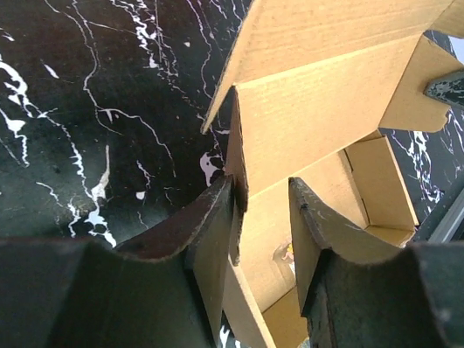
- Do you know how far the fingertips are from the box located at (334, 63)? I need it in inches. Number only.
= 3.1
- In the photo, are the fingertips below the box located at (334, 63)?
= yes
